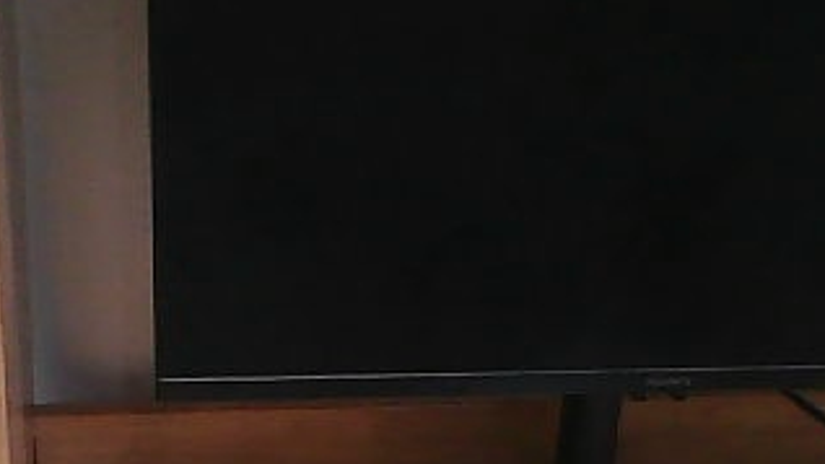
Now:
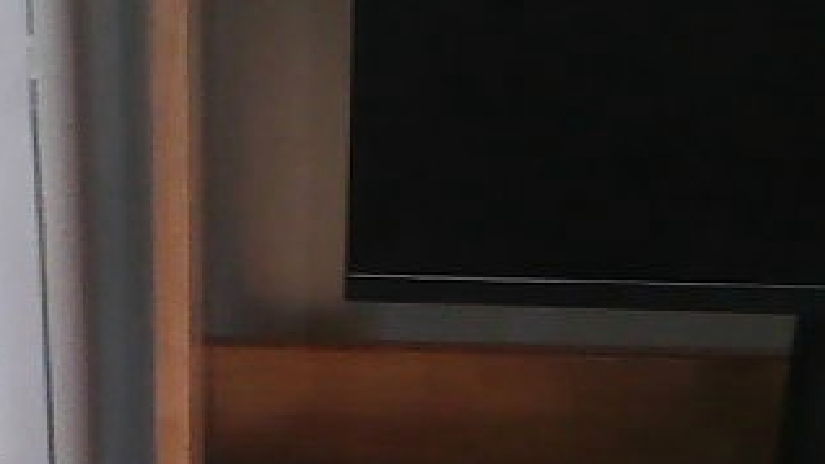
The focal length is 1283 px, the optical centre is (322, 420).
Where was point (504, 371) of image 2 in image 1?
[310, 424]
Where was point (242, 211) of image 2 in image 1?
[55, 283]
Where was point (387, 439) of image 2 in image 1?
out of view
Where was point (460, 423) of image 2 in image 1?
out of view
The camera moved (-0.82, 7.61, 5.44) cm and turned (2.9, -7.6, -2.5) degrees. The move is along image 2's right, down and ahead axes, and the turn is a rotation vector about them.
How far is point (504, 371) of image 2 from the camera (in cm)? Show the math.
Match in image 1: (310, 424)
Lens distortion: small
Without the rotation = (310, 424) rotated by (-2.9, 7.6, 2.5) degrees = (479, 493)
Shift in y = 493 - 371 = 122 px
Pixels from centre = 493 - 420 = 73 px
Depth = (focal length * move down - pixels from centre * move ahead) / shift = (1283 * 7.61 - 73 * 5.44) / 122 = (9763.63 - 397.12) / 122 = 9366.51 / 122 = 76.8 cm
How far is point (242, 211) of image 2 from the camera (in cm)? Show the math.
Match in image 1: (55, 283)
Lens distortion: small
Without the rotation = (55, 283) rotated by (-2.9, 7.6, 2.5) degrees = (234, 343)
Shift in y = 343 - 211 = 132 px
Pixels from centre = 343 - 420 = -77 px
Depth = (focal length * move down - pixels from centre * move ahead) / shift = (1283 * 7.61 - (-77) * 5.44) / 132 = (9763.63 - (-418.88)) / 132 = 10182.51 / 132 = 77.1 cm
